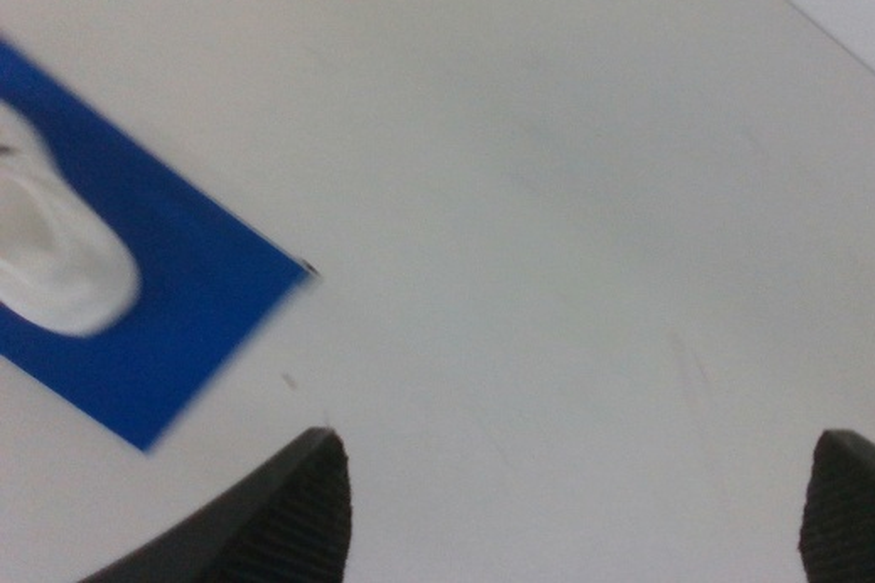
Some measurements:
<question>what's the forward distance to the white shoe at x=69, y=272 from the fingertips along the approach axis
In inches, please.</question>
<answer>7.6 in</answer>
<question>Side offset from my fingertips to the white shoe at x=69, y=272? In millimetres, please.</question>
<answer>left by 199 mm</answer>
